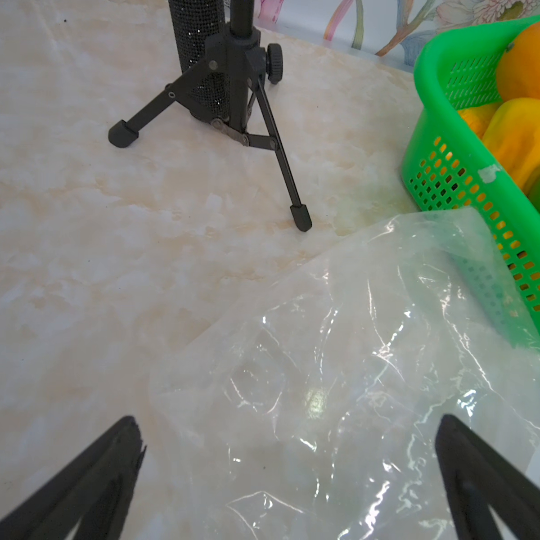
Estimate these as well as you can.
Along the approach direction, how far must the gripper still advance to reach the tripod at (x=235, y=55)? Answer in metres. 0.165 metres
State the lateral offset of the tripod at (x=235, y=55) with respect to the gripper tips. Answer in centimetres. 3.4 centimetres left
